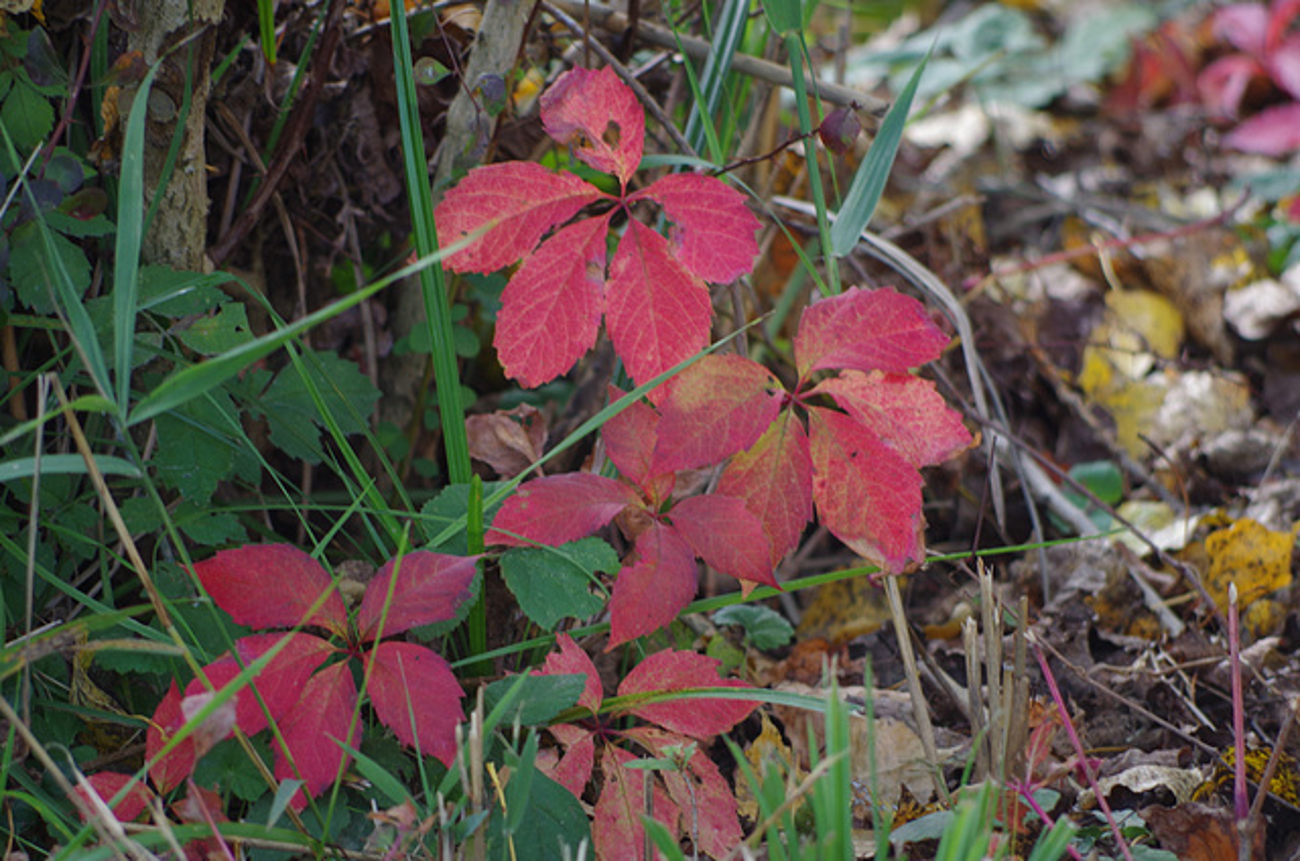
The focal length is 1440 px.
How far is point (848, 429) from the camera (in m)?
0.656
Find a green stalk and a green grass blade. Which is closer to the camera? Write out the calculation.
Green stalk: pixel (811, 155), depth ≈ 69.7 cm
Green grass blade: pixel (131, 238), depth ≈ 58.4 cm
Compare the depths: 58.4 < 69.7
Answer: green grass blade
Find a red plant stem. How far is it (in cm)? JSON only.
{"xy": [1238, 707], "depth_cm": 61.4}
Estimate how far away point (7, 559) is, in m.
0.675
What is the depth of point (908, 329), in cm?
65.3
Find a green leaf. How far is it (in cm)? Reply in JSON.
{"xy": [874, 171], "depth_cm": 67.9}
